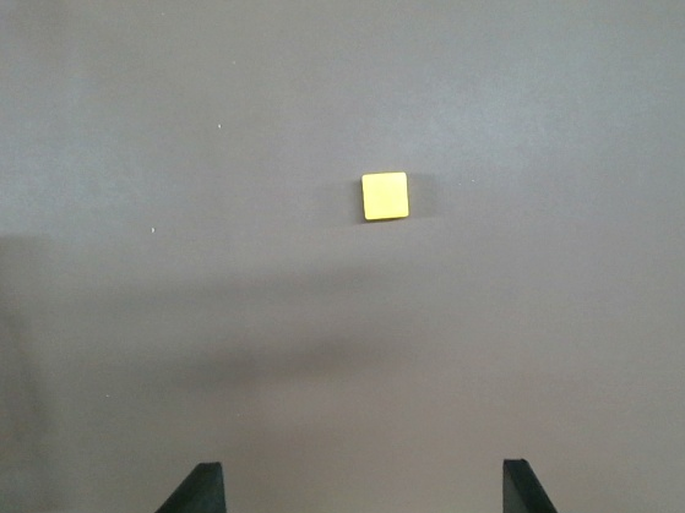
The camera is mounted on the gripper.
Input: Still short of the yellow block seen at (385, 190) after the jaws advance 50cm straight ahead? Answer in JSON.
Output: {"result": false}
